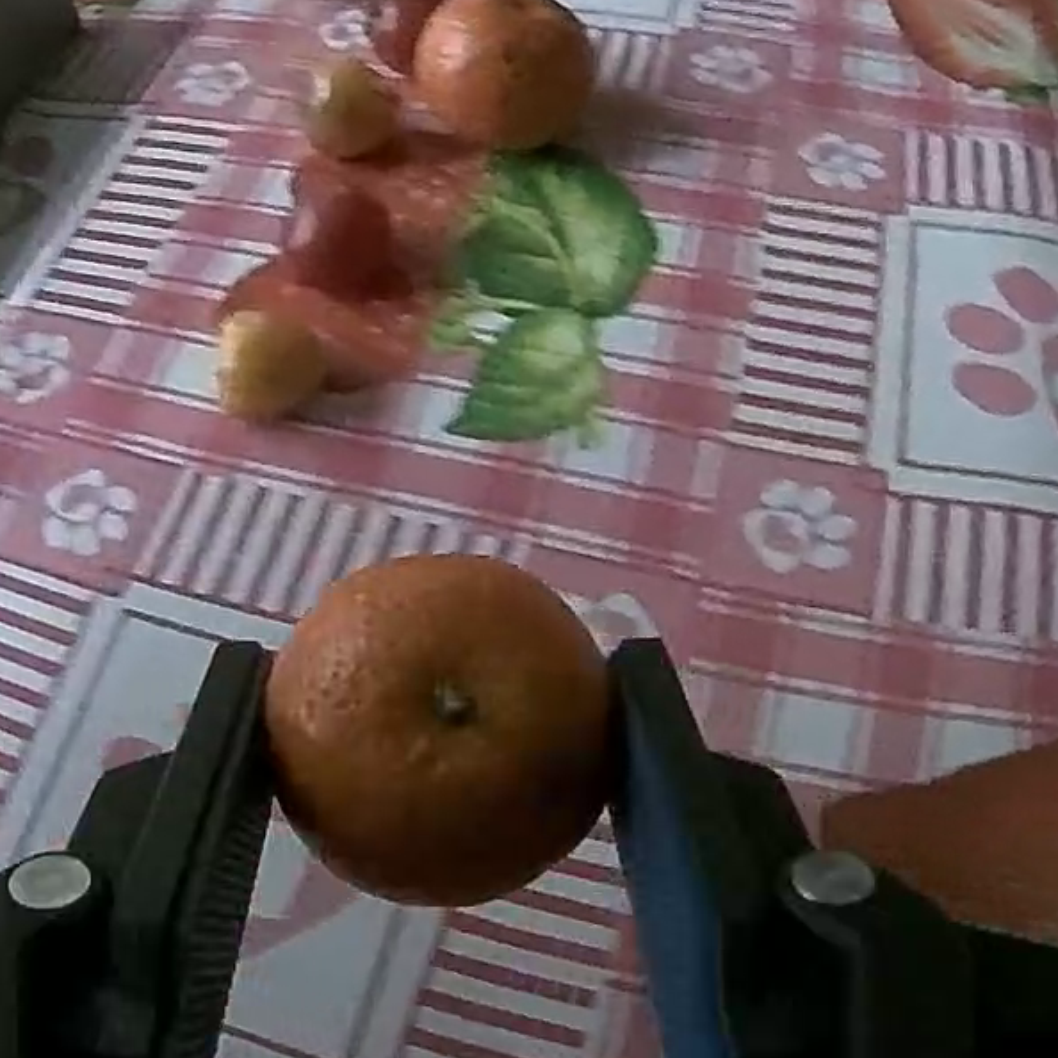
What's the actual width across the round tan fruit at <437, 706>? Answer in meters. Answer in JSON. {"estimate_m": 0.032}
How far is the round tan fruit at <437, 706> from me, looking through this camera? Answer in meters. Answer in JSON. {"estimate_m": 0.097}
